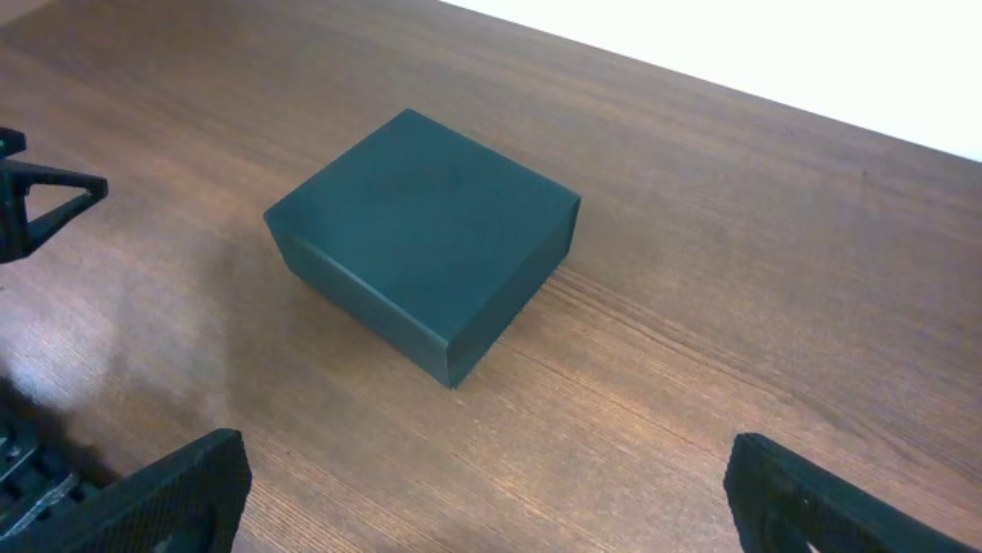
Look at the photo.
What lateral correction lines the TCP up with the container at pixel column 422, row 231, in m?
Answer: left: 0.055 m
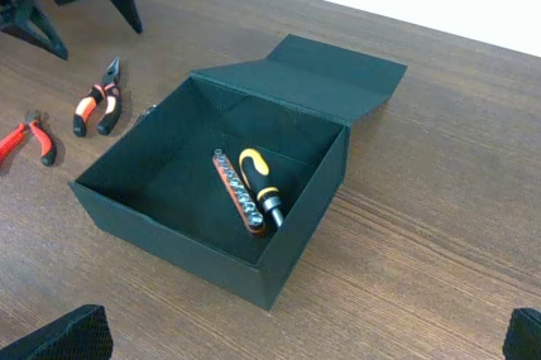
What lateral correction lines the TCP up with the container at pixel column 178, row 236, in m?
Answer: left: 0.107 m
